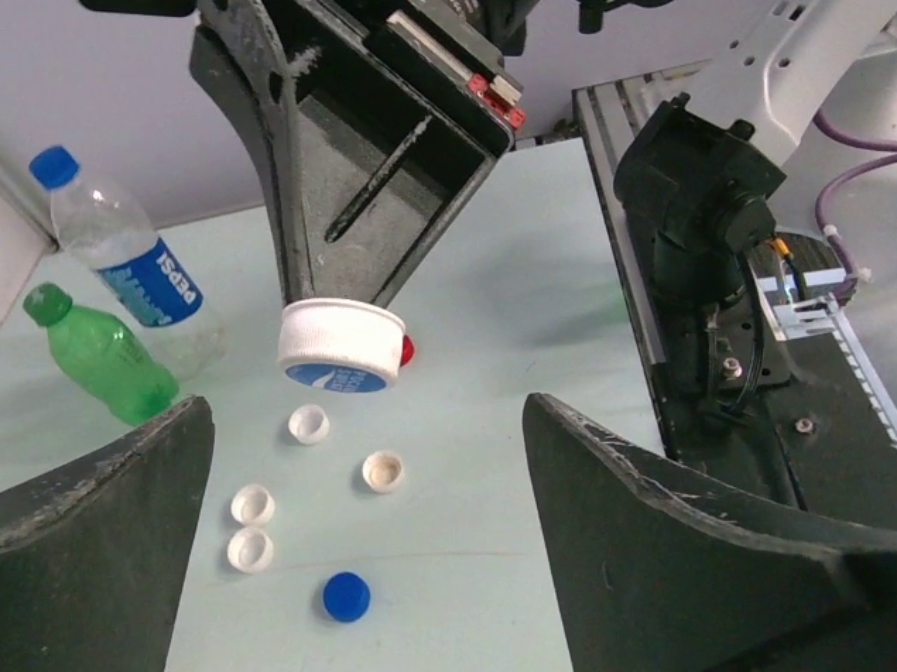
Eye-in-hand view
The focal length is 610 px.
Which object has less sideways clearance from the picture's right border, the green bottle located at (99, 353) or the blue cap located at (343, 595)?
=> The blue cap.
When shrinking the frame from the left edge only, which survives the crop longest, the white bottle cap located at (339, 333) or the green bottle located at (99, 353)?
=> The white bottle cap.
Is it wrong to say the green cap located at (48, 304) isn't to the right of the white bottle cap located at (339, 333)?
=> No.
Judging sizes from this photo as if everything were the same distance away, would you overestimate or underestimate the size of the green cap located at (48, 304) relative to the white bottle cap located at (339, 333)?
=> Underestimate.
Would a stick that only spans the distance from the camera to the green cap located at (48, 304) be long enough to touch the white bottle cap located at (339, 333) from the camera?
=> Yes.
